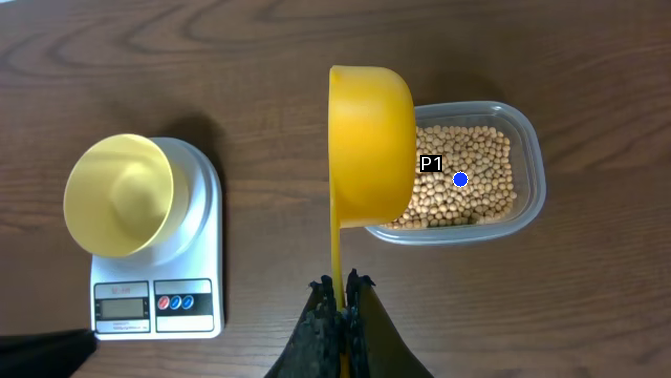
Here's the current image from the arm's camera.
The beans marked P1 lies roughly 249mm from the fingertips.
